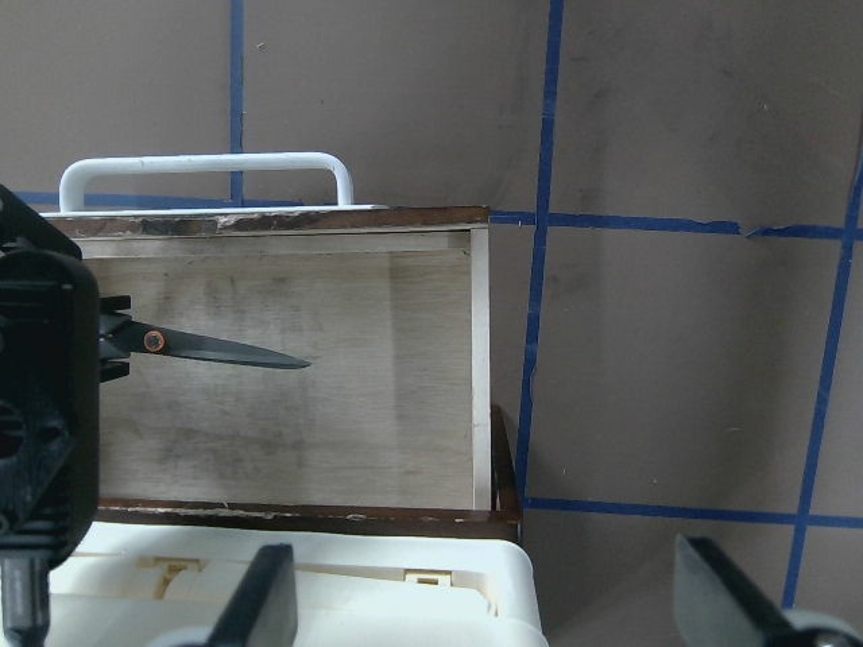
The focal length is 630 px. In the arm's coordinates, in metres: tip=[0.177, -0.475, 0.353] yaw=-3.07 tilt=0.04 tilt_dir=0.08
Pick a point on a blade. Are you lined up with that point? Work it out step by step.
Blade: pixel (216, 349)
Where the gripper would land: (473, 388)
Offset right in the image ≈ -0.132 m
Offset up in the image ≈ 0.031 m
Image right, in the arm's axes = (cos(yaw), sin(yaw)) = (cos(-3.07), sin(-3.07)) = (-0.997, -0.072)
Image up, in the arm's axes = (-sin(yaw), cos(yaw)) = (0.072, -0.997)
Move = offset right · image right + offset up · image up = -0.132 · (-0.997, -0.072) + 0.031 · (0.072, -0.997) = (0.134, -0.021) m
Target = tip + move = (0.177, -0.475) + (0.134, -0.021) = (0.311, -0.496) m
Length of the move = √(0.134² + (-0.021)²) = 0.136 m
Lined up (within 0.02 m)? 0.136 ≥ 0.02, so no
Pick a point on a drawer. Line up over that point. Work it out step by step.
Drawer: pixel (378, 378)
Where the gripper would land: (473, 388)
Offset right in the image ≈ -0.059 m
Offset up in the image ≈ 0.001 m
Image right, in the arm's axes = (cos(yaw), sin(yaw)) = (cos(-3.07), sin(-3.07)) = (-0.997, -0.072)
Image up, in the arm's axes = (-sin(yaw), cos(yaw)) = (0.072, -0.997)
Move = offset right · image right + offset up · image up = -0.059 · (-0.997, -0.072) + 0.001 · (0.072, -0.997) = (0.059, 0.003) m
Target = tip + move = (0.177, -0.475) + (0.059, 0.003) = (0.236, -0.472) m
Length of the move = √(0.059² + 0.003²) = 0.059 m
Already lined up (within 0.02 m)? 0.059 ≥ 0.02, so no
